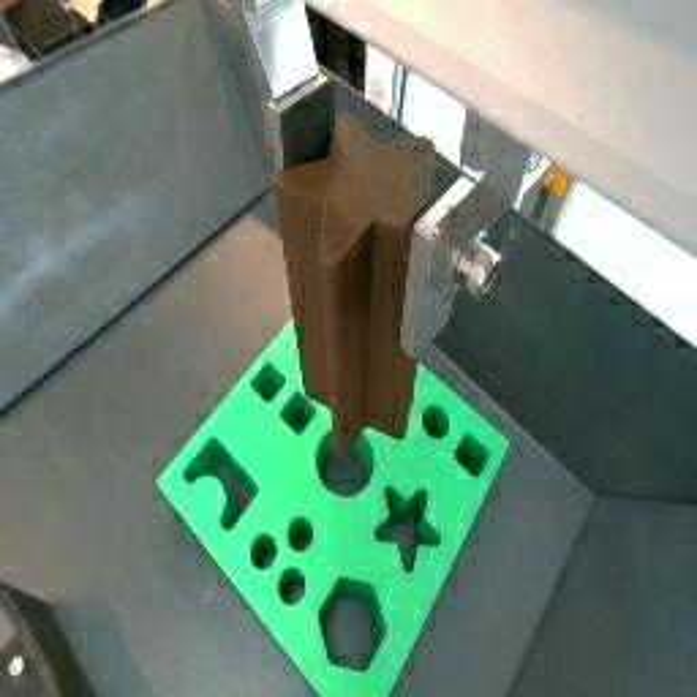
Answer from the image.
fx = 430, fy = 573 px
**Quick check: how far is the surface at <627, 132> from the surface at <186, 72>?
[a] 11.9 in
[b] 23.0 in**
[b] 23.0 in

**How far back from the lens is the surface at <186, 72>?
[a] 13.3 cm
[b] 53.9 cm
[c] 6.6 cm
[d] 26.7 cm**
[b] 53.9 cm

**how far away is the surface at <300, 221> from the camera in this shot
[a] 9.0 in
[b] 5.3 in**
[b] 5.3 in

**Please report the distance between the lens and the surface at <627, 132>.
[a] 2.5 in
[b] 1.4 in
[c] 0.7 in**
[a] 2.5 in

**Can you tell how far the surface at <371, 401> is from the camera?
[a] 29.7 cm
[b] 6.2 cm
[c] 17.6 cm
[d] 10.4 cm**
[c] 17.6 cm

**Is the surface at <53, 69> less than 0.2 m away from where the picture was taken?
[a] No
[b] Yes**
[a] No

